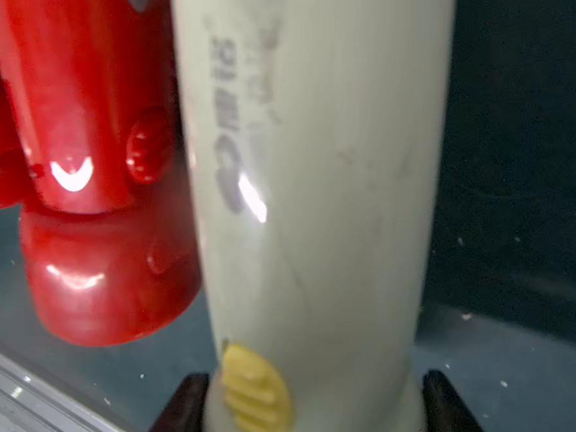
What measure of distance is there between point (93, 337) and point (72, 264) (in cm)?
1.9

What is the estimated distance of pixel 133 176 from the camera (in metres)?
0.10

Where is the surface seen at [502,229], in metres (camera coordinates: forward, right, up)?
(0.099, 0.049, -0.002)

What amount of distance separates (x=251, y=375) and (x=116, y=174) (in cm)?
5.2

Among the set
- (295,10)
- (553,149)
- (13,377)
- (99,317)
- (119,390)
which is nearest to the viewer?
(295,10)

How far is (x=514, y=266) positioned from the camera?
102 millimetres

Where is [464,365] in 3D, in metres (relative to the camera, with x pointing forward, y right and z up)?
(0.123, 0.048, -0.037)

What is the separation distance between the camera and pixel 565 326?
10.3 cm

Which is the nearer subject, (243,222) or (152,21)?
(243,222)

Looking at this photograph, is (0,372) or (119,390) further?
(0,372)

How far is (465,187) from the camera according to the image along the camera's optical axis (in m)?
0.10

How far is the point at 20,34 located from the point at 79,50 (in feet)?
0.04

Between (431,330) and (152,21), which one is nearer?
(152,21)

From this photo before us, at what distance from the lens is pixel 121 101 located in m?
0.09

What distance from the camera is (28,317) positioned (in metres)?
0.26

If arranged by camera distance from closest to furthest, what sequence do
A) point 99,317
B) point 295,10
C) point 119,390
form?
point 295,10 → point 99,317 → point 119,390

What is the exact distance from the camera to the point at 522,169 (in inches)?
3.56

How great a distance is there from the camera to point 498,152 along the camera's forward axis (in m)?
0.09

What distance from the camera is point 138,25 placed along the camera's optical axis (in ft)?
0.30

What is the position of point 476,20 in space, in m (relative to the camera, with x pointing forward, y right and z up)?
(0.081, 0.038, 0.036)
